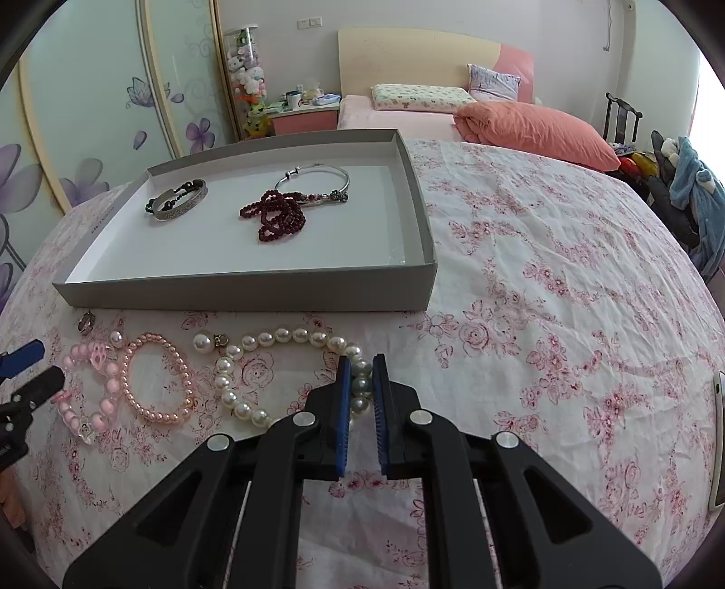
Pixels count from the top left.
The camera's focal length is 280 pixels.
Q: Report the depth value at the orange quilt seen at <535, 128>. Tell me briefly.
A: About 77.8cm.
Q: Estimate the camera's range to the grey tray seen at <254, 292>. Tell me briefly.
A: Around 13.4cm.
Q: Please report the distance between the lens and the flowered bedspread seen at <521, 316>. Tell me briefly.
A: Maybe 14.4cm.
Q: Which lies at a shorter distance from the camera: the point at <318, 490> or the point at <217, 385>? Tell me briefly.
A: It's the point at <318, 490>.
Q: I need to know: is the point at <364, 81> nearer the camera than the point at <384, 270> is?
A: No
